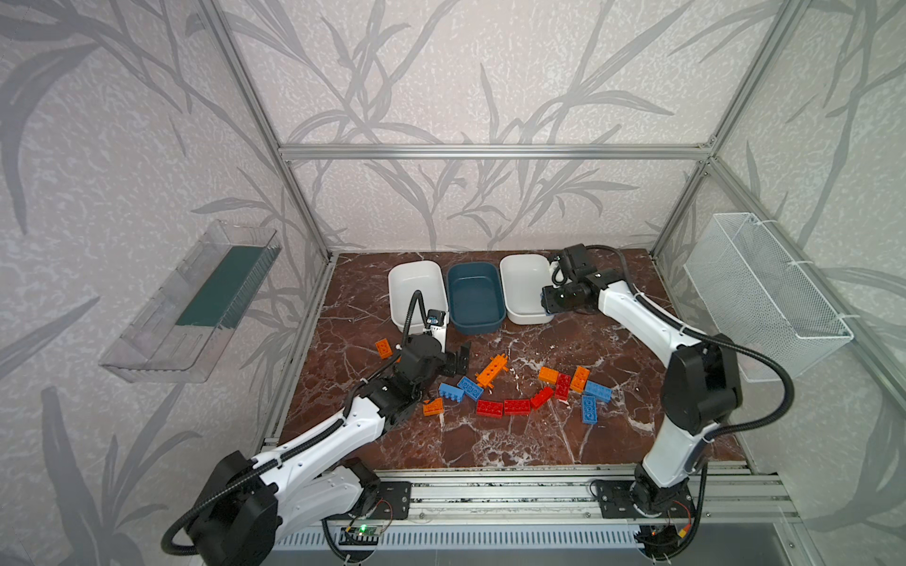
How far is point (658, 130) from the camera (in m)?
0.940
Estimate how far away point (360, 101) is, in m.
0.876
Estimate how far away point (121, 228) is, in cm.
55.8
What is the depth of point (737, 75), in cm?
83.3
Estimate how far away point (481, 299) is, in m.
1.095
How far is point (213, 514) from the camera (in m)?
0.410
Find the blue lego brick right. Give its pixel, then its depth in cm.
(594, 390), 89.0 cm
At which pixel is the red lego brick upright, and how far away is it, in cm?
(563, 382), 91.3 cm
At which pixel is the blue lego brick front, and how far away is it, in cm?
(589, 409), 86.3 cm
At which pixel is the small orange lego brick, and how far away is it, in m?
(381, 345), 0.974 m
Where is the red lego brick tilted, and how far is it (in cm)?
(539, 399), 87.6 cm
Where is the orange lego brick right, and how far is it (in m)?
(579, 381), 0.918 m
